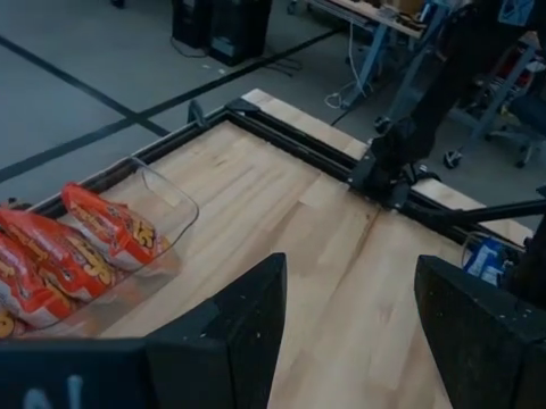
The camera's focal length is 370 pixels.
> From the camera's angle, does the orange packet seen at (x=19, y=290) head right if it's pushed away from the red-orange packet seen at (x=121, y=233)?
no
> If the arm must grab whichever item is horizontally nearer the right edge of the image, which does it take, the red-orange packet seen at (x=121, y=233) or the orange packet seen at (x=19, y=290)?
the red-orange packet
